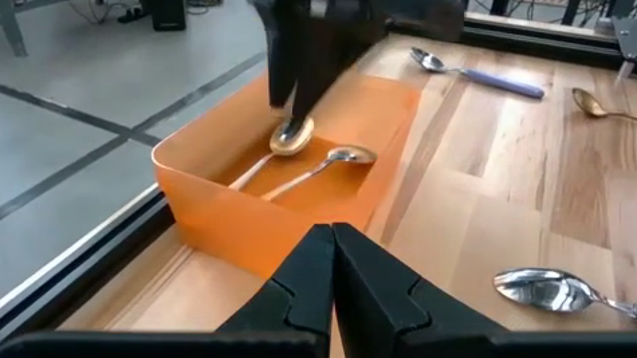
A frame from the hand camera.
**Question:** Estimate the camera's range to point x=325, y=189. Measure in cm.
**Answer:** 34.0

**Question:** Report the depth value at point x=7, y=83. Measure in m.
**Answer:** 2.448

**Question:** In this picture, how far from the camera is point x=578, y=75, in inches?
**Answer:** 21.9

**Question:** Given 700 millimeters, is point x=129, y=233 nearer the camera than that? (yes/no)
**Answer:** yes

